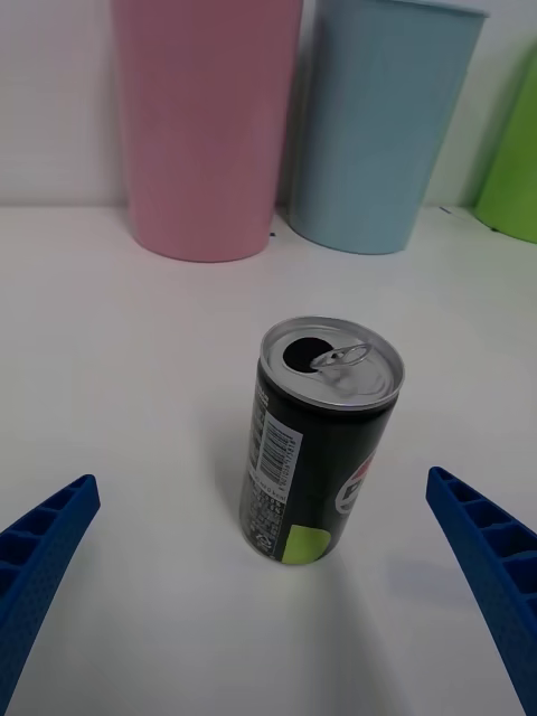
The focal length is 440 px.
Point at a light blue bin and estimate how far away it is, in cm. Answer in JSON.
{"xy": [380, 97], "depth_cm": 39.6}
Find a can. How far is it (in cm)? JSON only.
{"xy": [321, 406], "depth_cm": 14.0}
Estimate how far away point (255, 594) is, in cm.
18.7
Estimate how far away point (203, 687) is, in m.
0.16
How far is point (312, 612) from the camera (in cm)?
18.4
